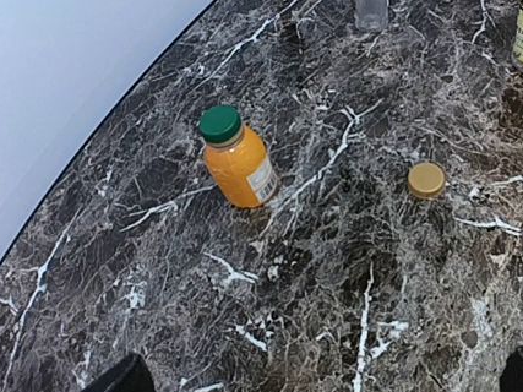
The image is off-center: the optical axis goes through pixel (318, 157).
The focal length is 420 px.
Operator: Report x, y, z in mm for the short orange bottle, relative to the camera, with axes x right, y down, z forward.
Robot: (-79, -2, 395)
